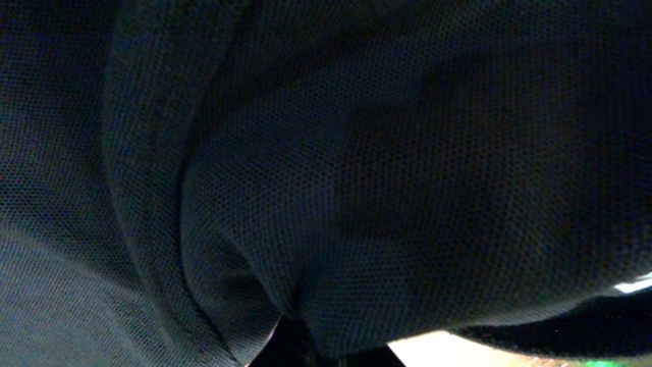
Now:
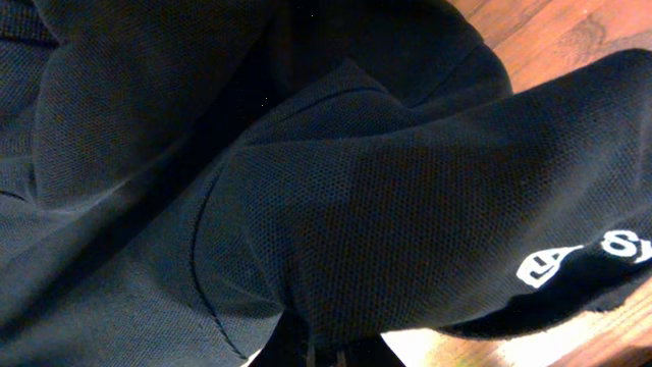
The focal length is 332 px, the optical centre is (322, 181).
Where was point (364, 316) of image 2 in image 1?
on the gripper
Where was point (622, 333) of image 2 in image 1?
out of view
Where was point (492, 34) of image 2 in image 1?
out of view
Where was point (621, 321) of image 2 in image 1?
out of view
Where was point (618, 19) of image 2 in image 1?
out of view
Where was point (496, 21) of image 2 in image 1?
out of view
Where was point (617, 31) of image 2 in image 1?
out of view
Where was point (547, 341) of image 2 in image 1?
out of view
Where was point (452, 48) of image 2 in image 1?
out of view
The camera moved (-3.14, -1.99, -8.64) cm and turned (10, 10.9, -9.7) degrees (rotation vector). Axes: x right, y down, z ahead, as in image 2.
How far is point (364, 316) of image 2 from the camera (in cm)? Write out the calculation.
Same point in image 1: it moves with the camera, so can't triangulate
Depth by eye ≈ 7.0 cm
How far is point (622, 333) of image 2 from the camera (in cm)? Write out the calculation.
Same point in image 1: out of view, so can't triangulate
Depth by eye ≈ 19.5 cm
